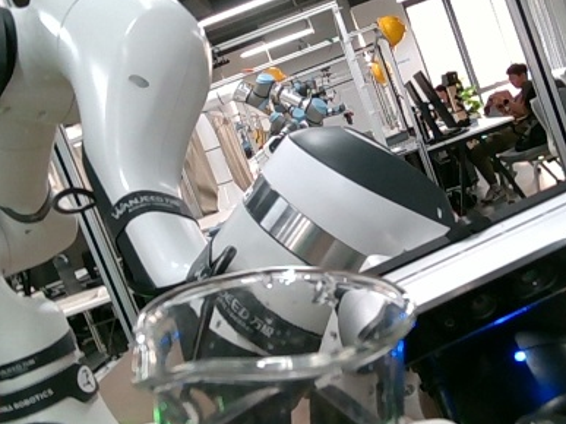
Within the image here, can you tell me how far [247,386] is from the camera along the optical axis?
10.7 centimetres

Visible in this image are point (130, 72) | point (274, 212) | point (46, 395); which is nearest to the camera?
point (274, 212)

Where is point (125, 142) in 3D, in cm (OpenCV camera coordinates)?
(-11.1, -5.0, 41.3)

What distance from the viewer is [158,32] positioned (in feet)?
1.437

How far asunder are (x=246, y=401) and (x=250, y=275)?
3.6 cm

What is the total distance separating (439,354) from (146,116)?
11.75 inches

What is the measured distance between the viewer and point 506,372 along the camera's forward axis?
182 millimetres

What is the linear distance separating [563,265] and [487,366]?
4.3cm

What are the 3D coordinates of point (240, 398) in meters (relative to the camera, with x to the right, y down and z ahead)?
(-0.007, 0.034, 0.107)

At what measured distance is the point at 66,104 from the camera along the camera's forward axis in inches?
22.33

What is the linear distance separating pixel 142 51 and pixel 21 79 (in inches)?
6.27

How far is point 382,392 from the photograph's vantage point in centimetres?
11.1

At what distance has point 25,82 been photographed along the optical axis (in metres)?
0.525

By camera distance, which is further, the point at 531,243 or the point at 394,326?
the point at 531,243

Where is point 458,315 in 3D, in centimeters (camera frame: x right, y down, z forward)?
(5.7, 3.3, 17.9)

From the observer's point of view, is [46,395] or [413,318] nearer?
[413,318]

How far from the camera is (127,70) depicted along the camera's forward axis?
423mm

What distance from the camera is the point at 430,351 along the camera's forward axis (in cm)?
18.2

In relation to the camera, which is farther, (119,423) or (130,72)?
(119,423)

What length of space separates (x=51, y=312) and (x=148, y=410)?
26.4cm

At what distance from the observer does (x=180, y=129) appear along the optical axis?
1.442ft

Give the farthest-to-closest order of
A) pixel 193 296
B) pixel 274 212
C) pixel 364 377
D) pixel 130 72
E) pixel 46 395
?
pixel 46 395, pixel 130 72, pixel 274 212, pixel 193 296, pixel 364 377

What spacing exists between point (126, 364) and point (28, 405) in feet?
1.807
